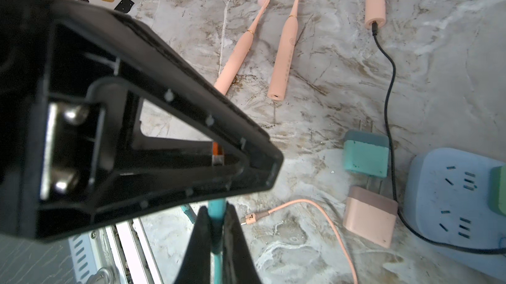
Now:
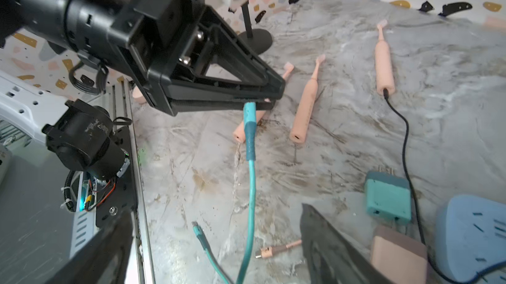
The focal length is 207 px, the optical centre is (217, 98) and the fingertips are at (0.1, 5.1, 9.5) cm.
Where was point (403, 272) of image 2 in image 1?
[374, 228]
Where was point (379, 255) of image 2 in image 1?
[353, 215]
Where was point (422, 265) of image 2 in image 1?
[391, 220]
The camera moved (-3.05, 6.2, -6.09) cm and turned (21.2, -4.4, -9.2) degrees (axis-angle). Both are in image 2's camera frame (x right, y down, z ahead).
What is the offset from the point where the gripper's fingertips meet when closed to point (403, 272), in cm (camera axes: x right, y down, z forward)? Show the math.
Same point in image 1: (374, 228)
Lens distortion: small
Corrected for the turn = (374, 228) rotated by (-21.2, 4.4, 9.2) degrees = (443, 444)
Disparity in y = 444 - 272 = 172 px
Pixels from centre = 444 - 98 = 346 px
Depth = (focal length * move down - pixels from centre * move ahead) / disparity = (207 * 6.2 - 346 * (-6.09)) / 172 = (1283.4 - (-2107.14)) / 172 = 3390.54 / 172 = 19.7 cm
Right of the camera ≈ 17.8 cm
Down from the camera ≈ 15.4 cm
From the fingertips = (right, down, depth) - fingertips = (17.8, 15.4, 19.7) - (0.1, 5.1, 9.5) = (17.7, 10.3, 10.2) cm
Would the fingertips close on that exact spot? no
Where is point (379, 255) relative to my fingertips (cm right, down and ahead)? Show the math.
Same point in image 1: (353, 215)
Lens distortion: small
Corrected for the turn = (353, 215) rotated by (-21.2, 4.4, 9.2) degrees = (404, 404)
Disparity in y = 404 - 255 = 149 px
Pixels from centre = 404 - 98 = 306 px
Depth = (focal length * move down - pixels from centre * move ahead) / disparity = (207 * 6.2 - 306 * (-6.09)) / 149 = (1283.4 - (-1863.54)) / 149 = 3146.94 / 149 = 21.1 cm
Right of the camera ≈ 16.5 cm
Down from the camera ≈ 14.9 cm
From the fingertips = (right, down, depth) - fingertips = (16.5, 14.9, 21.1) - (0.1, 5.1, 9.5) = (16.4, 9.8, 11.6) cm
Would the fingertips close on that exact spot? no
